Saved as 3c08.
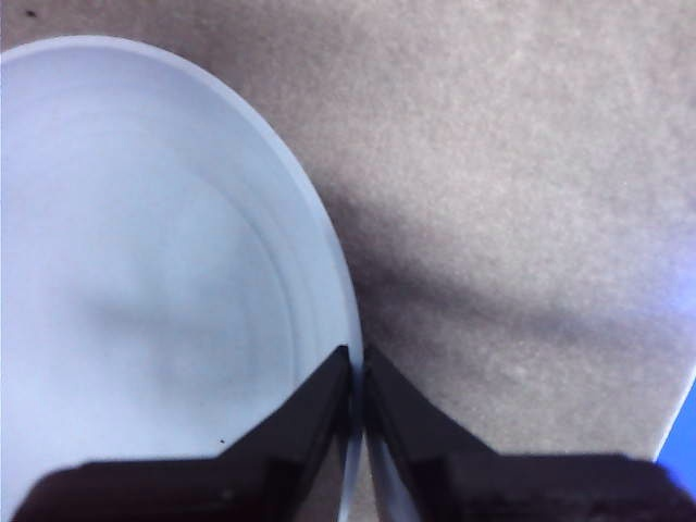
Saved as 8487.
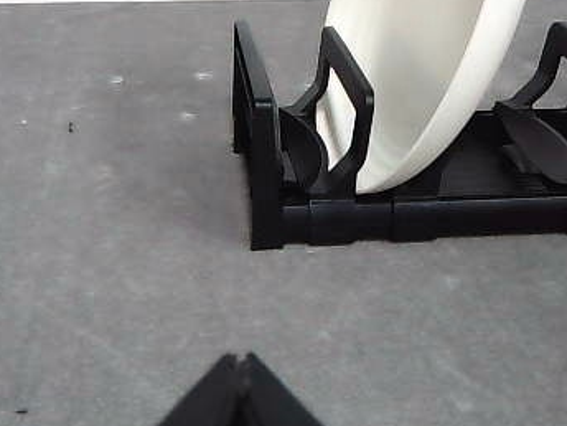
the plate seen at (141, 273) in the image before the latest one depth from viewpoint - 6.5 inches
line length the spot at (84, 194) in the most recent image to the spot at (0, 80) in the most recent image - 7.1 inches
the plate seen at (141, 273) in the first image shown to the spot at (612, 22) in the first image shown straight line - 6.6 inches
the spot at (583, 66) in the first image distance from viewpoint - 5.9 inches
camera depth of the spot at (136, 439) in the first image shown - 6.5 inches
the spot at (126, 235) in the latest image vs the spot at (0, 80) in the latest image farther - The spot at (0, 80) in the latest image
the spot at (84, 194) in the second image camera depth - 16.0 inches
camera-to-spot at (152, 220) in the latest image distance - 15.2 inches
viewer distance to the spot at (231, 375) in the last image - 4.7 inches
